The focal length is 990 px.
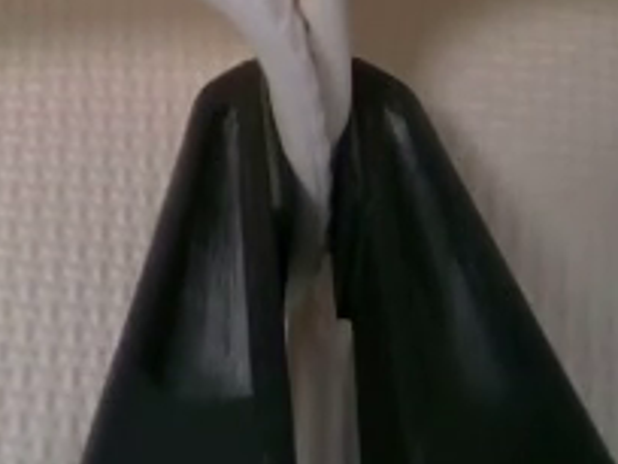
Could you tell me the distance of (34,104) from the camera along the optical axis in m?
0.126

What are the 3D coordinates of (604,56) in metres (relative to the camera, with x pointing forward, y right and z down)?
(0.131, 0.038, -0.023)

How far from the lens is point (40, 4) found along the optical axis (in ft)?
0.412

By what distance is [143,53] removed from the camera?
0.128m

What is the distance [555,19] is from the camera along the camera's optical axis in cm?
13.1

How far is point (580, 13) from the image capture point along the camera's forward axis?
13.2 centimetres

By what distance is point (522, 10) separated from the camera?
5.13 inches

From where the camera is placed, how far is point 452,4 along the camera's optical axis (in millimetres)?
129

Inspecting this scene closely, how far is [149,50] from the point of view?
128mm

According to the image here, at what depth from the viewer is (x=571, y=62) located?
129 millimetres
